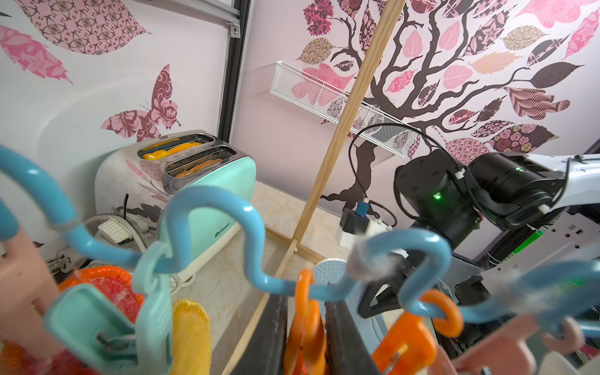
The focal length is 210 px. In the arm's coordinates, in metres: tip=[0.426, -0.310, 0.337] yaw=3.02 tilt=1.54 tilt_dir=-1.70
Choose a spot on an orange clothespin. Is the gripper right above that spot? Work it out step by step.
Orange clothespin: pixel (305, 349)
Spot straight below the gripper: (302, 298)
Gap right in the picture ~ 0.000 m
Gap up in the picture ~ -0.021 m
Picture right, in the arm's axes = (cos(yaw), sin(yaw)) = (cos(3.02), sin(3.02)) = (-0.993, 0.121)
Picture up, in the arm's axes = (-sin(yaw), cos(yaw)) = (-0.121, -0.993)
Move = gap right * picture right + gap up * picture up = 0.000 * (-0.993, 0.121) + (-0.021) * (-0.121, -0.993) = (0.003, 0.021) m
Goal = tip + move = (0.426, -0.310) + (0.003, 0.021) = (0.429, -0.289) m
Length of the move = sqrt(0.003**2 + 0.021**2) = 0.021 m
Lined up (within 0.02 m)? 0.021 >= 0.02, so no
